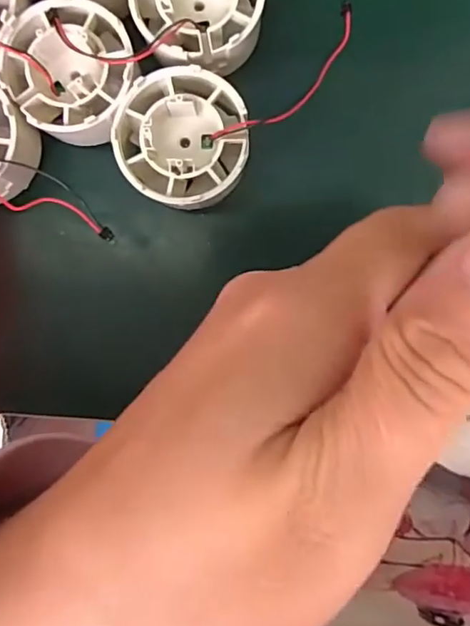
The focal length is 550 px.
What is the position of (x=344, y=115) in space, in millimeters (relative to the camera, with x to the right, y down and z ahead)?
(59, -108, 282)

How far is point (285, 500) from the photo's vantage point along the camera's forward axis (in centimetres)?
8.7

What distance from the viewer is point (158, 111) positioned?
0.658 ft

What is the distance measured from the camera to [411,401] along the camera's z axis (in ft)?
0.280

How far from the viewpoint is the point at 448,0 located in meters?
0.265

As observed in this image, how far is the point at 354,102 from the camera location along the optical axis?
0.922 ft

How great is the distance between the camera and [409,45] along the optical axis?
27.5cm

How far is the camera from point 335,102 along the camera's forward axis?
27.9 centimetres

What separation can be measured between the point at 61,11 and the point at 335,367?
180 millimetres

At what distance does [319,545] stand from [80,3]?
19.9 centimetres

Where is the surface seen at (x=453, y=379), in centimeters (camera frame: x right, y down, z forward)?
(3.3, 0.9, 8.5)

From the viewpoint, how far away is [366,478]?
0.282ft

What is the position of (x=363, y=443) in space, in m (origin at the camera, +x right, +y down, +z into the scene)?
(0.019, 0.018, 0.086)

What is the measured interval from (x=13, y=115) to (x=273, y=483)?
0.569 feet

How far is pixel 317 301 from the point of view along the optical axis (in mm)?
102
